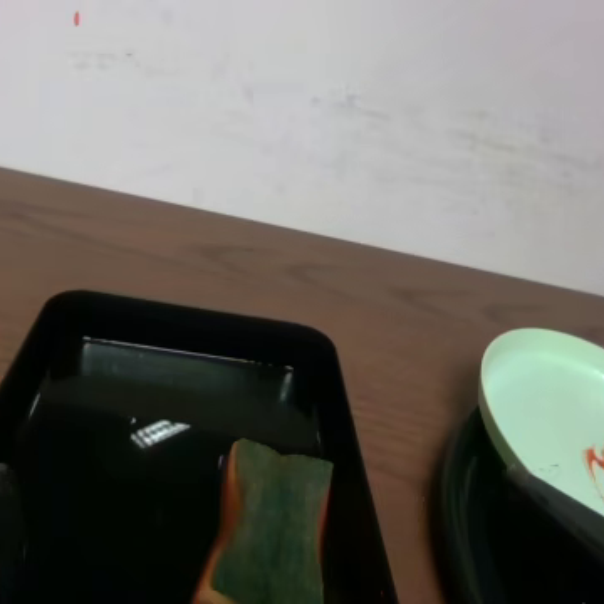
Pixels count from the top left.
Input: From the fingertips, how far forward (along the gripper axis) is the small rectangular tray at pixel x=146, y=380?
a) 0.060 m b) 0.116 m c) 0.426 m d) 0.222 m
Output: d
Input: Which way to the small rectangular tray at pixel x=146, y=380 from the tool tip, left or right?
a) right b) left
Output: b
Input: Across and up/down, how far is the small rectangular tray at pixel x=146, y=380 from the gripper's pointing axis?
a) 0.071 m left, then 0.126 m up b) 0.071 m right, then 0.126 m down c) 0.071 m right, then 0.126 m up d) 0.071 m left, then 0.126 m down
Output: d
